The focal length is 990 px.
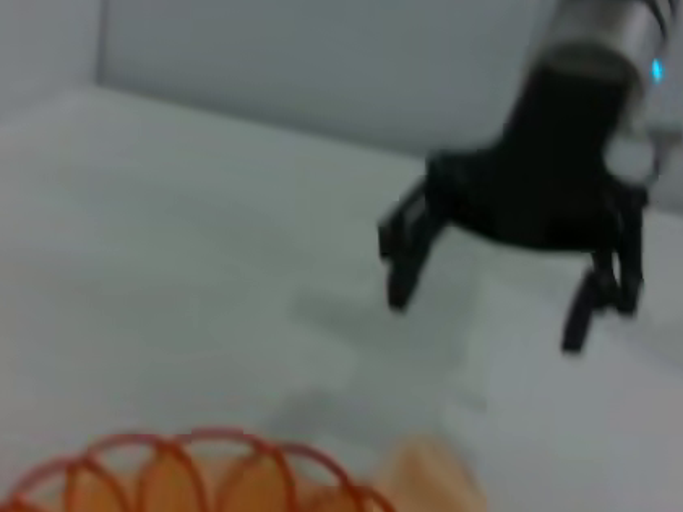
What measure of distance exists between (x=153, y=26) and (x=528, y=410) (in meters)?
0.571

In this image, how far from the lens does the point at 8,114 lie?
2.635 ft

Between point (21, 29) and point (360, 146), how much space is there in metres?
0.312

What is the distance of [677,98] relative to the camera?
875 mm

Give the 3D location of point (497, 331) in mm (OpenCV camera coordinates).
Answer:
(95, 47, 613)

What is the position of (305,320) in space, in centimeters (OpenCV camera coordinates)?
(-2.1, 3.8, 57.7)

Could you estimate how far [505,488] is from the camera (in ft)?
1.504

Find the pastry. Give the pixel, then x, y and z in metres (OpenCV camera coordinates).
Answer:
[433,501], at (0.040, 0.106, 0.422)

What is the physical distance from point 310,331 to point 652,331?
238 millimetres

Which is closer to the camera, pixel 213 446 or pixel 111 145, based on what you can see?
pixel 213 446

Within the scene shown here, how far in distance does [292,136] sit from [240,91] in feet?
0.243

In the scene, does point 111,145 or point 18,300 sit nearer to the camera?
point 18,300

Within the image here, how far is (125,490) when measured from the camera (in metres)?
0.339

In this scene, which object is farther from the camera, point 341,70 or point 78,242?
point 341,70

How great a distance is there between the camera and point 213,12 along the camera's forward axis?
91.6 cm

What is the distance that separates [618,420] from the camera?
53.8 cm

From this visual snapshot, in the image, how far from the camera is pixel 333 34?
35.52 inches

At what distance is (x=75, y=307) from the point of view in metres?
0.538
